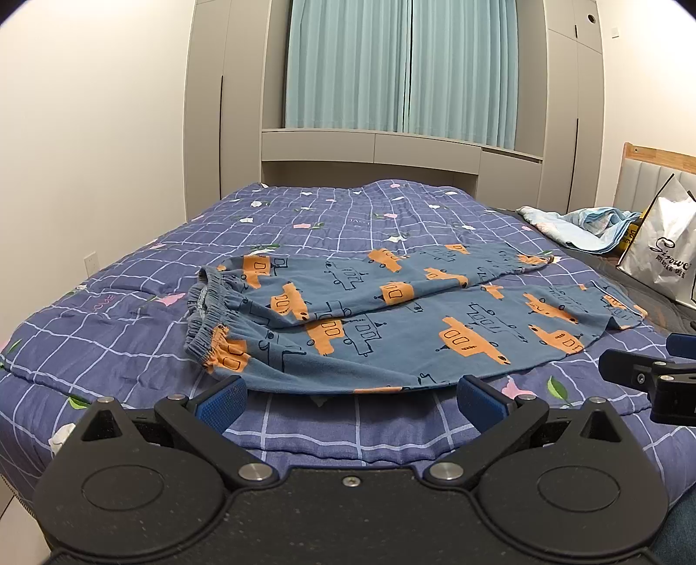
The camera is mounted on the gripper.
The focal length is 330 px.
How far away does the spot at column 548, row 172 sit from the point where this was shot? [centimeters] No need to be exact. Somewhere near 177 cm.
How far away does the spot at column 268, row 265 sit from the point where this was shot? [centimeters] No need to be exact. Somewhere near 47 cm.
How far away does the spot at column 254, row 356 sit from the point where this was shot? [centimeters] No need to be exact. Somewhere near 25 cm.
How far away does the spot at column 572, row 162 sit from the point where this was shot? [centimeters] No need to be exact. Somewhere near 172 cm.
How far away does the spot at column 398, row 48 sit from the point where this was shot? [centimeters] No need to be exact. Somewhere near 182 cm.
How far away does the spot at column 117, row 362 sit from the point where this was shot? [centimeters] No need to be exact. Somewhere near 26 cm.
